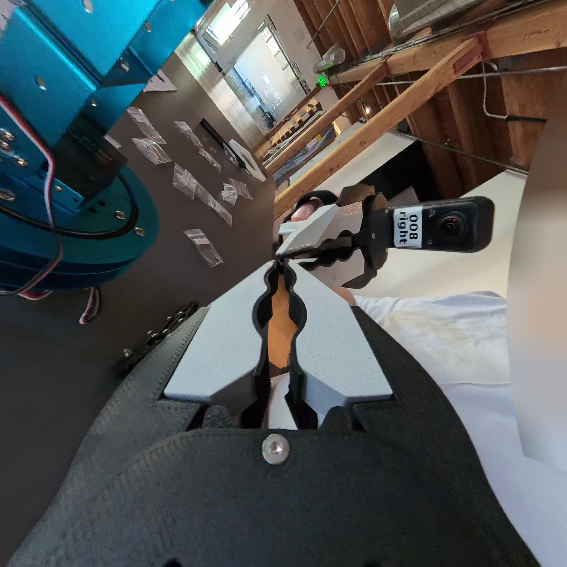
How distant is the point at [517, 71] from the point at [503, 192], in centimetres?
approx. 122.7 centimetres
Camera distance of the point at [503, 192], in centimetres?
approx. 277.3 centimetres
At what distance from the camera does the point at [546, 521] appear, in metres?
approx. 0.163 metres
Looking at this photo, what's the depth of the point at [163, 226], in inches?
approx. 11.7 inches
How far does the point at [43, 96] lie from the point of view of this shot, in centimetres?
approx. 9.1 centimetres
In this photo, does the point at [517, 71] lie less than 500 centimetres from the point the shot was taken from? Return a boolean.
true
